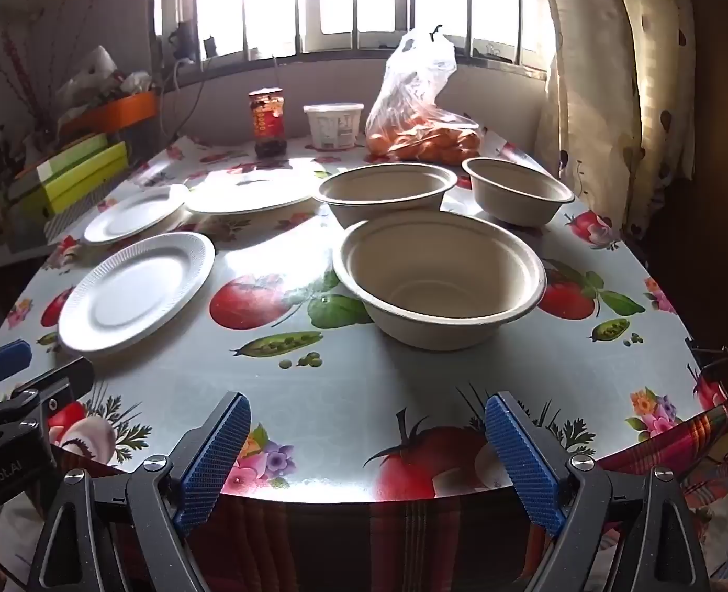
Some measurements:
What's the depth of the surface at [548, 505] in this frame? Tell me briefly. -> The depth is 5.7 cm.
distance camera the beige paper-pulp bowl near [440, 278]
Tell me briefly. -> Its depth is about 23.9 cm.
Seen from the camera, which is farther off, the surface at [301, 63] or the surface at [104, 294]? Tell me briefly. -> The surface at [301, 63] is deeper.
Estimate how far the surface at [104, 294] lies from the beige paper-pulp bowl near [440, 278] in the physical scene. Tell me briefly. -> My estimate is 31.6 cm.
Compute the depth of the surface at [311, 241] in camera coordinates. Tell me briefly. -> About 29.8 cm from the camera.
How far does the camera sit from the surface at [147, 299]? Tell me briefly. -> Roughly 23.4 cm from the viewpoint.
